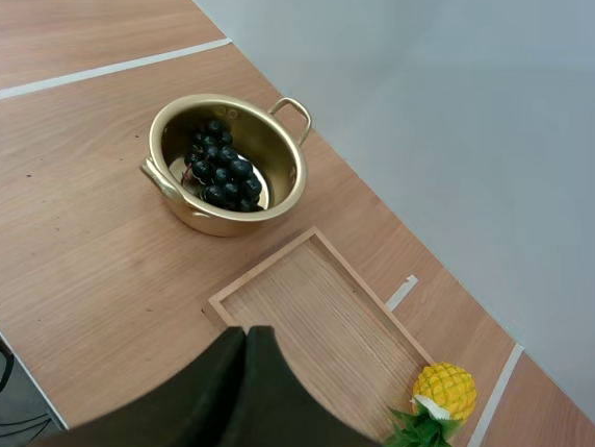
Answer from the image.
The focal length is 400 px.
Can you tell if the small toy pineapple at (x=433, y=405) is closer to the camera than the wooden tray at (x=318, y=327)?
Yes

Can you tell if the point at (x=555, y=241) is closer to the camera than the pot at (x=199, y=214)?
No

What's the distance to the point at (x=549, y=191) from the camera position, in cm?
42.6 centimetres

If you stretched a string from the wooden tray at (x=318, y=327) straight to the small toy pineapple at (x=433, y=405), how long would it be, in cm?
13.0 centimetres

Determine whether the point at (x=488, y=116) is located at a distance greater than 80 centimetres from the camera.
No

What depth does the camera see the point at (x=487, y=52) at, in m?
0.408 metres

